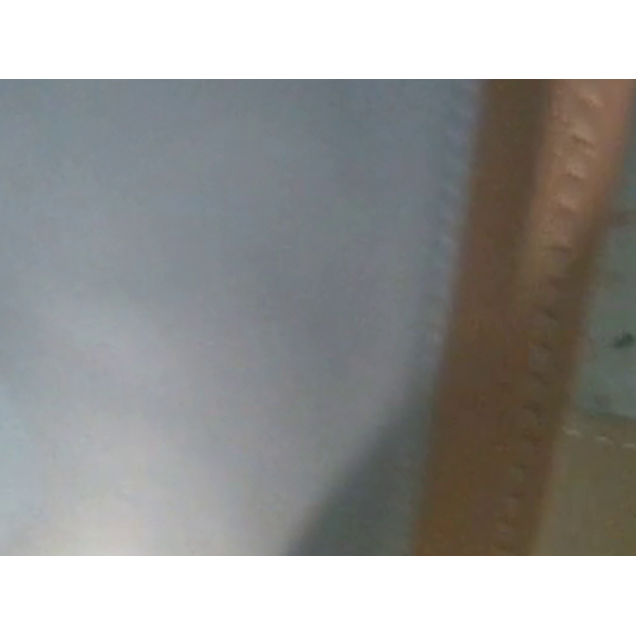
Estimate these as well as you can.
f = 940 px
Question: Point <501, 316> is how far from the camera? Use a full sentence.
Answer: The depth of point <501, 316> is 3.2 inches.

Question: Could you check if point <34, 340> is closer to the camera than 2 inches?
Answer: No

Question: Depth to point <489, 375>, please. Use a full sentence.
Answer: The camera is separated from point <489, 375> by 3.3 inches.

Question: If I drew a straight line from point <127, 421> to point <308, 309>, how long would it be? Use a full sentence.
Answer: Measured point to point, point <127, 421> and point <308, 309> are 0.9 inches apart.

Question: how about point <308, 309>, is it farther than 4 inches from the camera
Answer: No

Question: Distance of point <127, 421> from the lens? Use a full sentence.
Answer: In camera coordinates, point <127, 421> has a depth of 3.6 inches.

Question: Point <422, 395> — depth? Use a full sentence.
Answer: Relative to the camera, point <422, 395> sits at a depth of 3.3 inches.

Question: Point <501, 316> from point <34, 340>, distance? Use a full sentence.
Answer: The actual distance between point <501, 316> and point <34, 340> is close to 1.7 inches.

